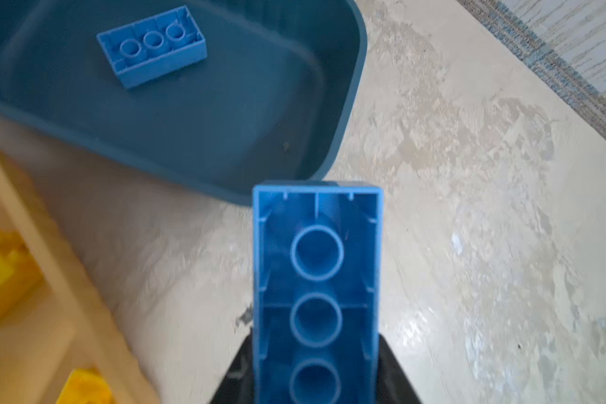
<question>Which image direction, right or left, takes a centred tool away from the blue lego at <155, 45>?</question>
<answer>right</answer>
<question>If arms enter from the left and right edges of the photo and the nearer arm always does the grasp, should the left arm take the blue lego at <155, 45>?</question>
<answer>yes</answer>
